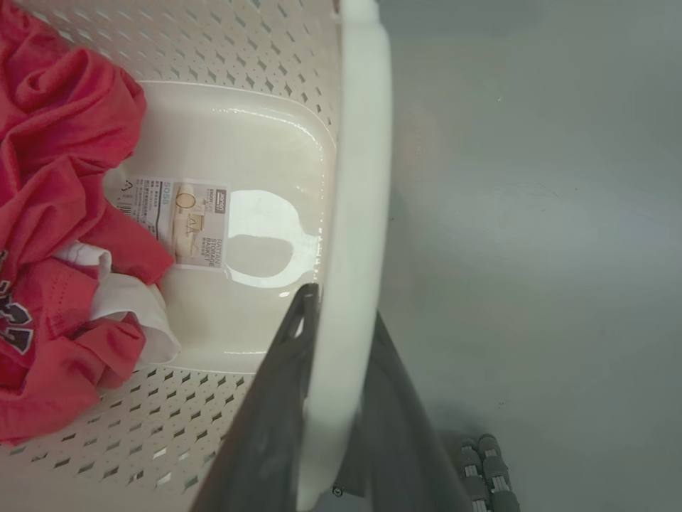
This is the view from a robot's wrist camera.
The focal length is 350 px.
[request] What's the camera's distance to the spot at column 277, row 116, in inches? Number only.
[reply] 8.6
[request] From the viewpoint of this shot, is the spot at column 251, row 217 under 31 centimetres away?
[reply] Yes
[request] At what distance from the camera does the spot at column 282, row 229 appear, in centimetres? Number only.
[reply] 22.4
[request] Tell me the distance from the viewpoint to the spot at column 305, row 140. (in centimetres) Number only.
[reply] 22.2
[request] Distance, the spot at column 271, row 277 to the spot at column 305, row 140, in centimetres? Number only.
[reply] 8.9
